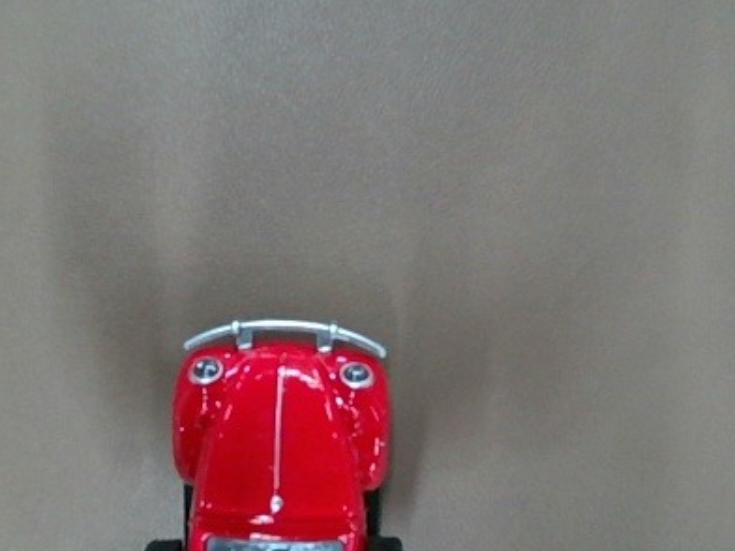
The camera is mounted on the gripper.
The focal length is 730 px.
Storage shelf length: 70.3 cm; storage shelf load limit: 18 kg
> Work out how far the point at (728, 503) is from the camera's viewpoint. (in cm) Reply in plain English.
It's roughly 17.4 centimeters from the lens.
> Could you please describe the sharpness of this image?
Slightly soft and grainy
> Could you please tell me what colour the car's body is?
The car's body is red.
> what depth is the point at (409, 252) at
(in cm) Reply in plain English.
Looks like 16.3 centimeters.
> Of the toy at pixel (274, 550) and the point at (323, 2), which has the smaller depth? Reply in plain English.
The toy at pixel (274, 550) is the nearer one.
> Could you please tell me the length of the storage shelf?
The storage shelf is 70.3 cm long.
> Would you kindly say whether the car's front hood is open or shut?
Shut
